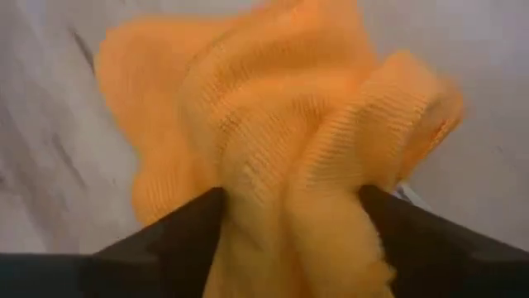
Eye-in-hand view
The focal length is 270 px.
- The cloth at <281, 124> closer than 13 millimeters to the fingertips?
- no
